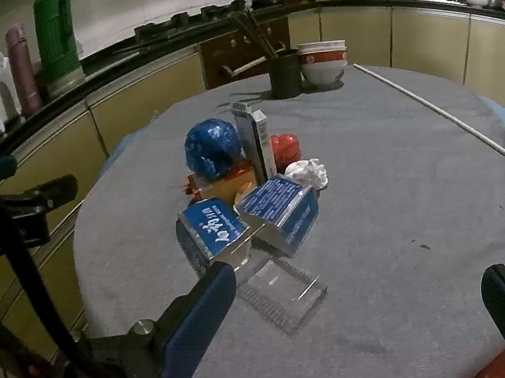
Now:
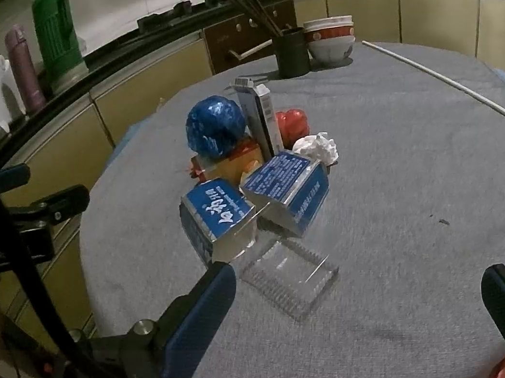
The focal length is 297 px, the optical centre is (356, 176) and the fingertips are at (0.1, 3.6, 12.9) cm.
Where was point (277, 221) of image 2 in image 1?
[269, 241]
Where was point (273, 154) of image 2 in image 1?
[267, 177]
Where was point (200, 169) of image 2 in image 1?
[197, 187]
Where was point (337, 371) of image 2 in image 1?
out of view
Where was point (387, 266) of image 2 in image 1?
[371, 286]
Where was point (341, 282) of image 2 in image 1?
[329, 299]
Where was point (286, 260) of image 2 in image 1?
[278, 278]
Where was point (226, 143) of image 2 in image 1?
[222, 165]
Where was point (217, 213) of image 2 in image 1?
[214, 232]
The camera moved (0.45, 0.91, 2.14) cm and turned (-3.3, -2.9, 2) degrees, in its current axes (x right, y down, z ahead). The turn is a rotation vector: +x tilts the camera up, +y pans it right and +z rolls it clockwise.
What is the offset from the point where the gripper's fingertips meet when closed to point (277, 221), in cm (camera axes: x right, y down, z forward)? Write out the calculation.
In image 1: (269, 241)
Lens distortion: too large to triangulate
Depth by eye ~ 28.3 cm
Right of the camera ~ -7.8 cm
Down from the camera ~ 4.4 cm
From the fingertips = (right, down, depth) - fingertips = (-7.8, 4.4, 28.3) - (0.1, 3.6, 12.9) = (-7.9, 0.8, 15.4) cm
Between the fingers? no
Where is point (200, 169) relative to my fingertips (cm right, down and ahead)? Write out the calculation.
In image 1: (197, 187)
Lens distortion: too large to triangulate
Depth by eye ~ 31.7 cm
Right of the camera ~ -18.5 cm
Down from the camera ~ -0.9 cm
From the fingertips = (right, down, depth) - fingertips = (-18.5, -0.9, 31.7) - (0.1, 3.6, 12.9) = (-18.6, -4.5, 18.8) cm
Between the fingers? no
